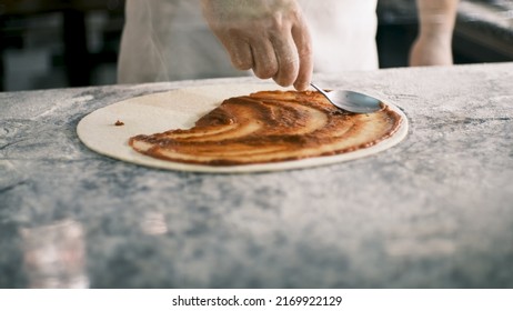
From the camera's point of view, which is nearer: the pizza dough or the point at [235, 166]? point at [235, 166]
Looking at this photo, what's the depth of the metal spoon (inches)? Digits only. 37.8
Next, the distance between the metal spoon at [351, 100] and the pizza dough at [185, 116]. Measure in inches. Digits only. 6.5
what's the real distance the point at [448, 146] to the point at [282, 248]
Measure in inches. Digits only. 9.1
